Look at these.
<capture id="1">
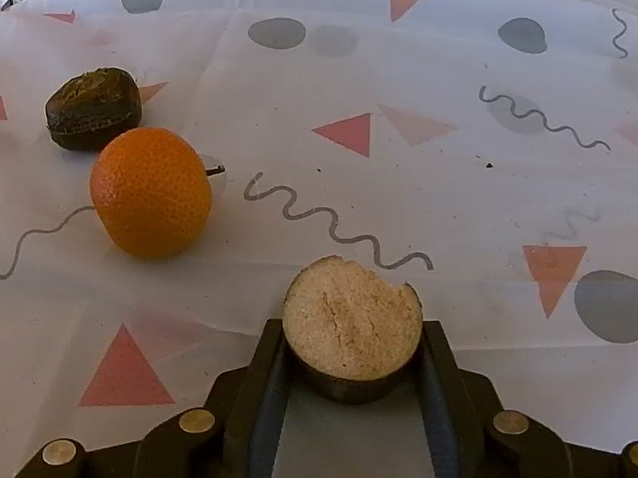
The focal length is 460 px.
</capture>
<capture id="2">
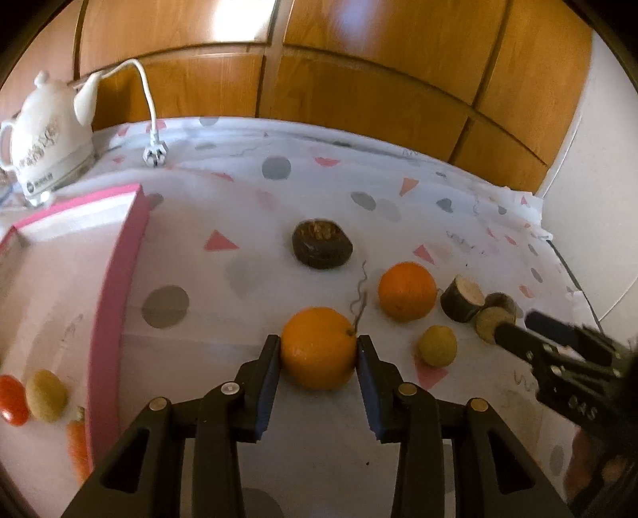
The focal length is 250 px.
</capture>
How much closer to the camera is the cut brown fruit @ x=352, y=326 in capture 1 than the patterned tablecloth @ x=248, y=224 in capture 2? 83 millimeters
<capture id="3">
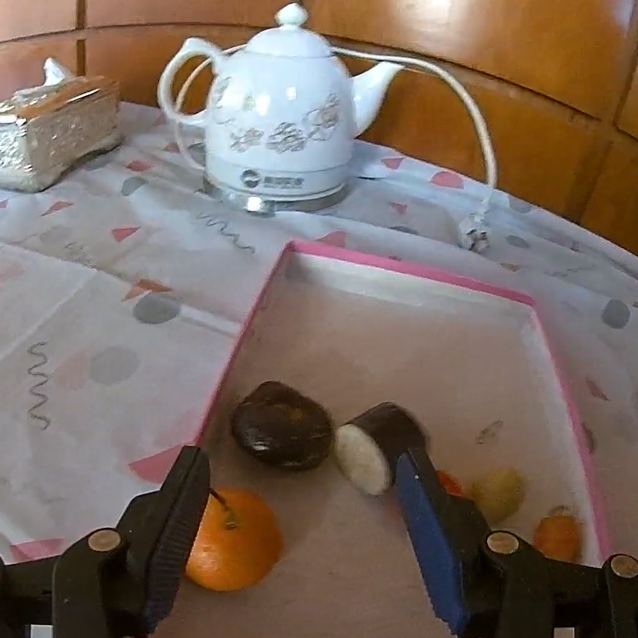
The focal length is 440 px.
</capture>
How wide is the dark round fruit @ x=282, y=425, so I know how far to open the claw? approximately 45 millimeters
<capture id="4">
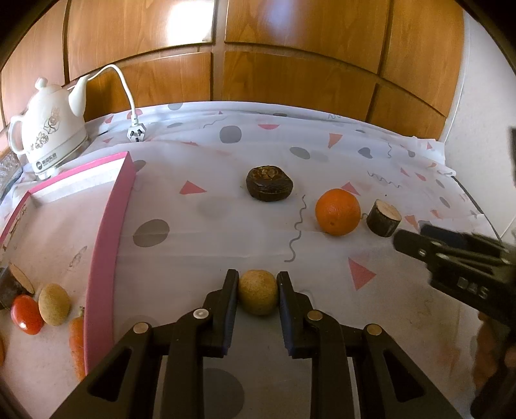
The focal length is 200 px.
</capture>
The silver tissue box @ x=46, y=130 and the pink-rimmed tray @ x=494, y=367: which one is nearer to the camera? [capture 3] the pink-rimmed tray
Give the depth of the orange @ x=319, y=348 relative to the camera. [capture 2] approximately 102 millimeters
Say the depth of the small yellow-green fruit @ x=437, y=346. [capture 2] approximately 128 millimeters
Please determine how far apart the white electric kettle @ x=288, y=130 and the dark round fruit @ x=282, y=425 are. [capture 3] approximately 272 millimeters
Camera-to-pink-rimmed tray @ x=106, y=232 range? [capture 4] approximately 105 millimeters
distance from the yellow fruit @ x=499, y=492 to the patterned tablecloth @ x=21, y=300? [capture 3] approximately 323 millimeters
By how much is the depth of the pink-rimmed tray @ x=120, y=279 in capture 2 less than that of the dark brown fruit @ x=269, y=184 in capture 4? 65 millimeters
